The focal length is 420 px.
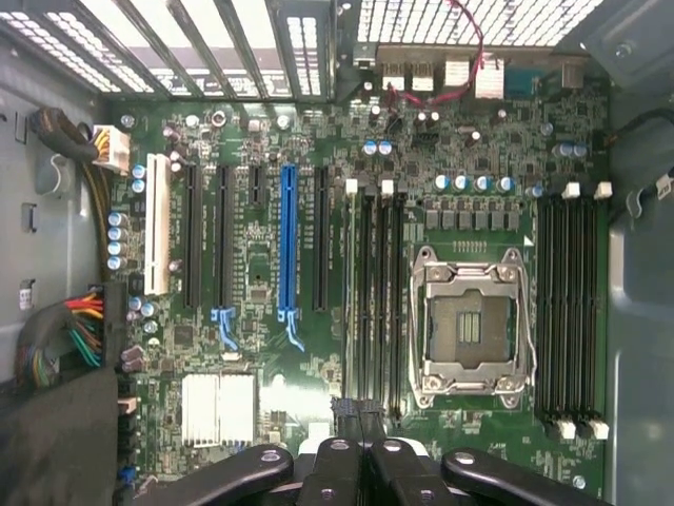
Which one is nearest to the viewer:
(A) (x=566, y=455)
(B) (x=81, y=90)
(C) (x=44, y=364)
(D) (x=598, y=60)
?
(C) (x=44, y=364)

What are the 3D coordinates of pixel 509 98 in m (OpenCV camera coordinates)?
(0.112, -0.103, 0.267)

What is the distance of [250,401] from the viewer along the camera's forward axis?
0.845 ft

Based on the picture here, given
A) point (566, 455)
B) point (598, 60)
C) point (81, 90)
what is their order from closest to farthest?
point (598, 60) < point (81, 90) < point (566, 455)

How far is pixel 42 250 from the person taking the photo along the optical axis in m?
0.22

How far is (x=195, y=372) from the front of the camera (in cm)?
26.5

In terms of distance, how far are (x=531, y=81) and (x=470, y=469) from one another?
25.3 centimetres

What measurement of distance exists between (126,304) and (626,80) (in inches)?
12.36

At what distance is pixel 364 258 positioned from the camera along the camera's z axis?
265 millimetres

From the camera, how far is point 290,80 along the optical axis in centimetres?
23.5

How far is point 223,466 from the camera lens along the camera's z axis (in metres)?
0.09

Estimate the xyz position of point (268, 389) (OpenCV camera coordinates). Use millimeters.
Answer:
(-44, 84, 265)

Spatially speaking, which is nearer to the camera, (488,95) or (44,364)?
(44,364)

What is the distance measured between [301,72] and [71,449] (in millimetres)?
225

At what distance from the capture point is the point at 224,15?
0.567ft

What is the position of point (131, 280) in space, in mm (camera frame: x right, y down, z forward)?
(-130, 15, 261)

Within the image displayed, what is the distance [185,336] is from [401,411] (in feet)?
0.48

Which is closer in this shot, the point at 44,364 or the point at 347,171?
the point at 44,364

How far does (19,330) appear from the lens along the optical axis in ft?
0.66

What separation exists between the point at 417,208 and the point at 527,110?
9.6 centimetres

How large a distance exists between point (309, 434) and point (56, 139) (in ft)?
0.72

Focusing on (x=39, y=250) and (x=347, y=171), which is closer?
(x=39, y=250)

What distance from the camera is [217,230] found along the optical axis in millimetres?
264
